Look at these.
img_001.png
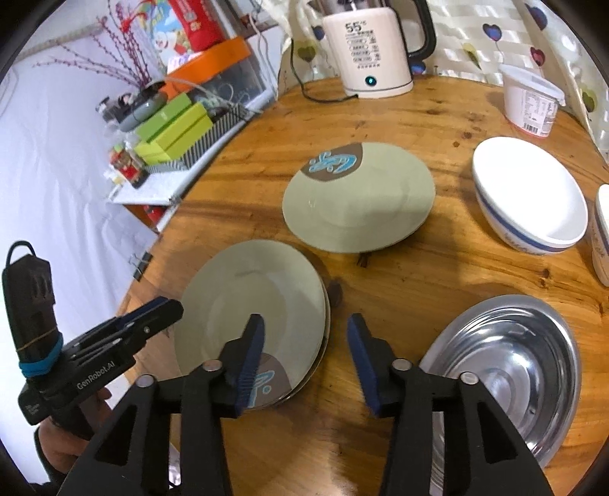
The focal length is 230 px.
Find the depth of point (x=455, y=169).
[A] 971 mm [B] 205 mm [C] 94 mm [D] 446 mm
[B] 205 mm
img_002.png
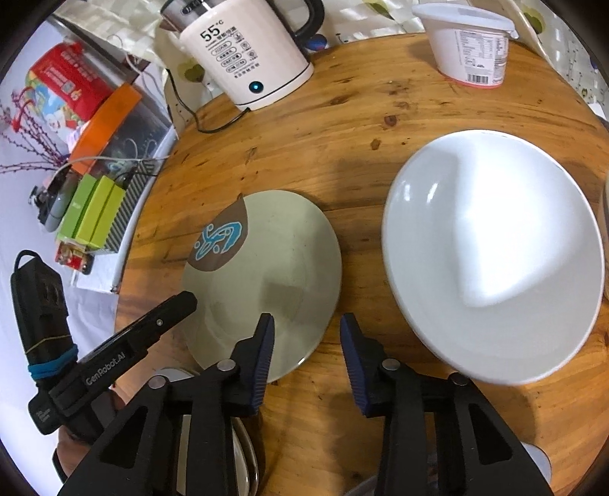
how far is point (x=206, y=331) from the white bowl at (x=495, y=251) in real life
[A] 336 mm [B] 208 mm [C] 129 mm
[B] 208 mm
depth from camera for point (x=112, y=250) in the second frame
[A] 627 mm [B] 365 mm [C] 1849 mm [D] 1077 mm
[B] 365 mm
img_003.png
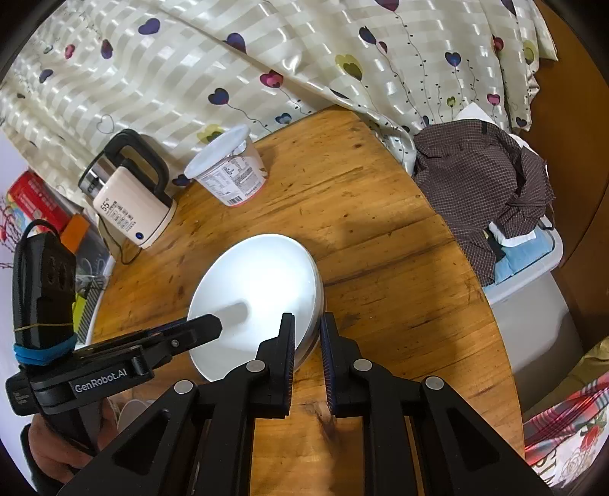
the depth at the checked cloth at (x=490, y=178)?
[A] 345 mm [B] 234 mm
[A] 345 mm
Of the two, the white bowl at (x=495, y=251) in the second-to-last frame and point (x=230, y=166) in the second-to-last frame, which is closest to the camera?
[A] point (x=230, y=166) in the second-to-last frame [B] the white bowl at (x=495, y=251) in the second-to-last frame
[B] the white bowl at (x=495, y=251) in the second-to-last frame
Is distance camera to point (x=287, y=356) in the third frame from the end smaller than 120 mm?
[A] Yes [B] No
[B] No
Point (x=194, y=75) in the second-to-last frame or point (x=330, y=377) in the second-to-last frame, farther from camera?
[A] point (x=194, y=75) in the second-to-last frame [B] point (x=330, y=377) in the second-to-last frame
[A] point (x=194, y=75) in the second-to-last frame
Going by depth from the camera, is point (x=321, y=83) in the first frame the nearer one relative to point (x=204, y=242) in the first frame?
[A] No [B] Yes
[A] No
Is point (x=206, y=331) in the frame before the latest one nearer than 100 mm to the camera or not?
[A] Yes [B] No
[B] No
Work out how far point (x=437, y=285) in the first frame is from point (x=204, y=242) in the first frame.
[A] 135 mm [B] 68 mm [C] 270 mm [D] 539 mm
[C] 270 mm
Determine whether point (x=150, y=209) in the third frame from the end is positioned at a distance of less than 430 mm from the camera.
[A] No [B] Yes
[A] No
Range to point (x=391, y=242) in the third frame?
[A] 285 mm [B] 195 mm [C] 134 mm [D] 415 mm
[B] 195 mm
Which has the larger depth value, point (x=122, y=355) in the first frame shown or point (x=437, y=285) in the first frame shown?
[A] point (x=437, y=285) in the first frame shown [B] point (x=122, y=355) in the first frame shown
[A] point (x=437, y=285) in the first frame shown
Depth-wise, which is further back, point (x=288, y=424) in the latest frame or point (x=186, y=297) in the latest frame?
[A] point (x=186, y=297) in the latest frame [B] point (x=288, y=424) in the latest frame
[A] point (x=186, y=297) in the latest frame
